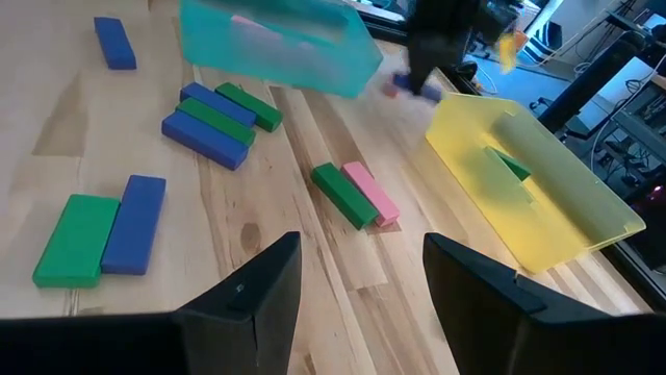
1. The arm sets a ruler down so it separates the green block seen at (68, 266) from the small pink plastic bar block seen at (355, 171). Which side of the ruler is the small pink plastic bar block seen at (355, 171) on in the image, right or left?
A) right B) left
A
2. In the camera image, if the gripper moves a little to the right, is it moving away from or toward the blue-purple block seen at (190, 131)?
A) toward B) away from
B
3. Suppose wrapping paper unrolled sideways across the frame reached the green block seen at (68, 266) first and the blue-purple block seen at (190, 131) second. Which edge, left or right, did it start at?
A) left B) right
A
4. Suppose the blue block seen at (126, 256) stays put and the small pink plastic bar block seen at (355, 171) gets nudged toward it. Seen from the camera, does the small pink plastic bar block seen at (355, 171) slide right or left?
A) right B) left
B
5. To touch the blue block seen at (126, 256), would the camera have to travel farther than the small pink plastic bar block seen at (355, 171) is from it?
A) no B) yes
A
